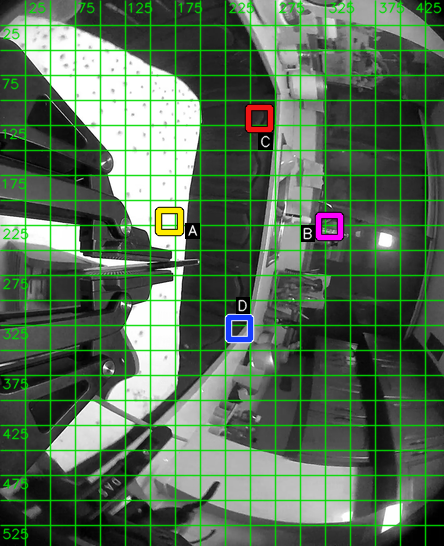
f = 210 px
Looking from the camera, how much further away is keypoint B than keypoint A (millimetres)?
1118 mm

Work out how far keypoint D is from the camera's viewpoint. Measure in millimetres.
1147 mm

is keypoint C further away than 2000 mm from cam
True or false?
false

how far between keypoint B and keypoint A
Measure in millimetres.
1510 mm

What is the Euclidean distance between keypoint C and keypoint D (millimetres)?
1236 mm

